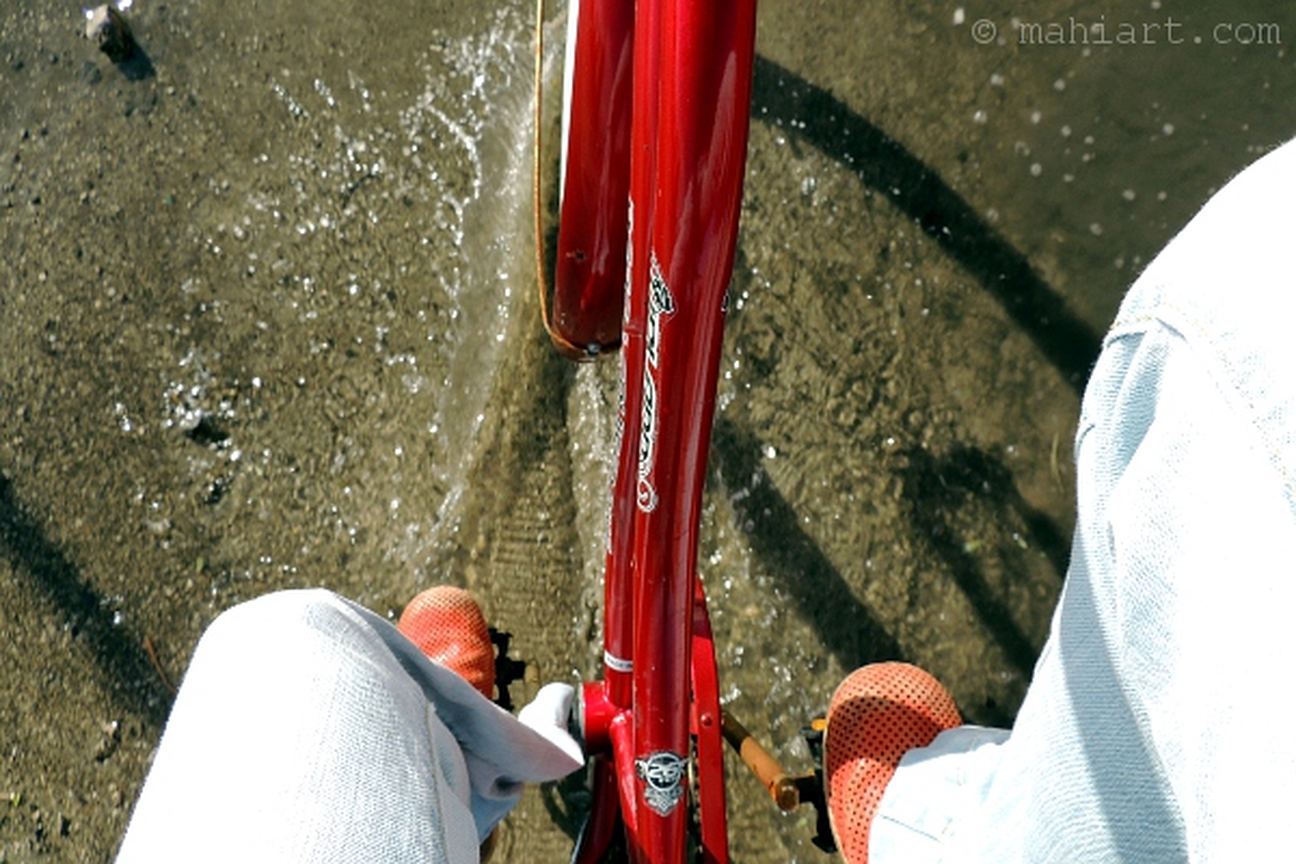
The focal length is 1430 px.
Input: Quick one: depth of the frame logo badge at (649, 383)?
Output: ~880 millimeters
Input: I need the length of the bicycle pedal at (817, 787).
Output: ~100 millimeters
